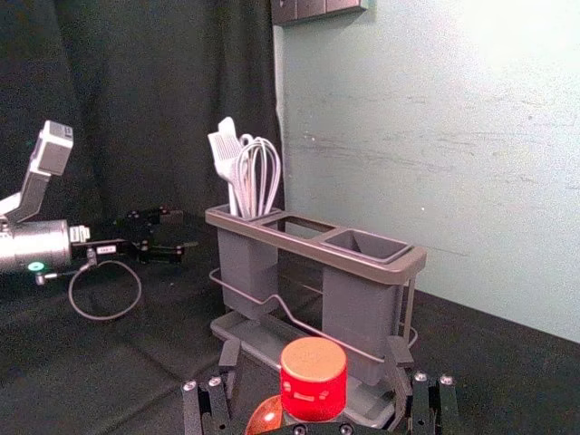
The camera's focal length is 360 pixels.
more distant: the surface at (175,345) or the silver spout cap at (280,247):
silver spout cap not found
